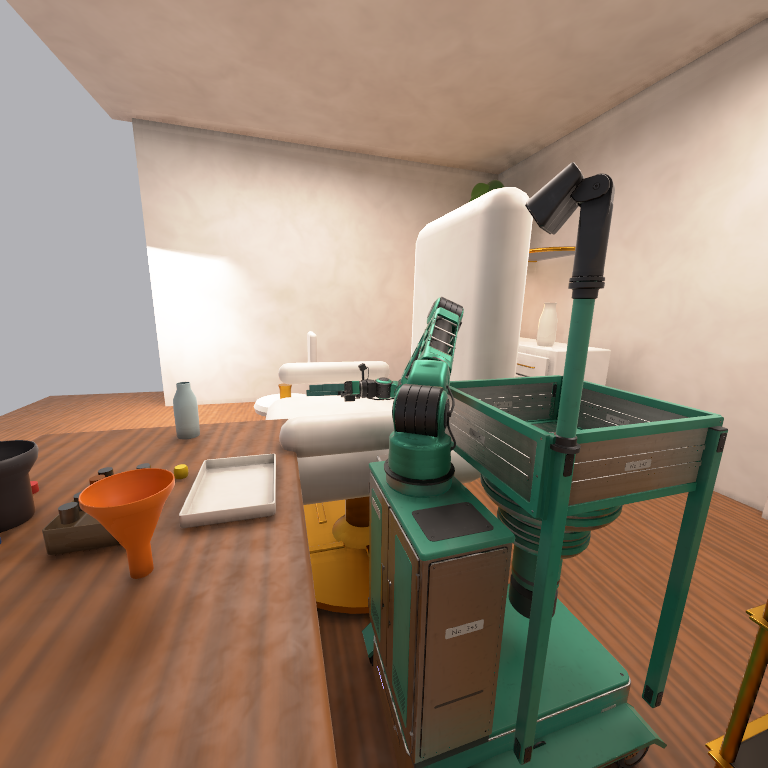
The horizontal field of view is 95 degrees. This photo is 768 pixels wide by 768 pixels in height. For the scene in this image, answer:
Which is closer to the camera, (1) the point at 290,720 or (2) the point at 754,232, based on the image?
(1) the point at 290,720

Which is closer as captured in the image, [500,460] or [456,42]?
[500,460]

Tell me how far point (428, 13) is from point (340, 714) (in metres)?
3.480

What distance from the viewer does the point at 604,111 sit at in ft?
10.245

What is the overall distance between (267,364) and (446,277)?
127.19 inches

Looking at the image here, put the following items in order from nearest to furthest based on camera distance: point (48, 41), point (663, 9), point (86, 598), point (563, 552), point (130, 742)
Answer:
point (130, 742) → point (86, 598) → point (563, 552) → point (663, 9) → point (48, 41)

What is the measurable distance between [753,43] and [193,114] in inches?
170.88

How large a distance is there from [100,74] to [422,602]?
4.304 meters

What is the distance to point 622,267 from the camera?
303.6 cm

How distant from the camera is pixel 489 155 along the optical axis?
160.53 inches

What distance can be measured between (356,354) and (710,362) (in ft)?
11.329

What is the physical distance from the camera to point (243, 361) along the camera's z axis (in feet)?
13.884

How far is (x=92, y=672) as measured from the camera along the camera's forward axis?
0.415m

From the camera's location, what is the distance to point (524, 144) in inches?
148.99

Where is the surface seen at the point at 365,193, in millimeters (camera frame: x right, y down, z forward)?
(-225, -2319, 4217)

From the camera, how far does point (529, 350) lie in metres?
2.947

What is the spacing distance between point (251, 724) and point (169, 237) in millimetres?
4462

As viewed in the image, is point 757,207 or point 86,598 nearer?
point 86,598

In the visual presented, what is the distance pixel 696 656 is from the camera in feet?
4.144

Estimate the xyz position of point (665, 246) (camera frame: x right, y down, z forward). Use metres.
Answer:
(2.190, -1.069, 2.695)

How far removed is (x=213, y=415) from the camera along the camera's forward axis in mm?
3807

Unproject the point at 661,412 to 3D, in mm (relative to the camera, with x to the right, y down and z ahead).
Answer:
(692, 71, 864)

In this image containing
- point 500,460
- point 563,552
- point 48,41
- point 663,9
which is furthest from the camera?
point 48,41
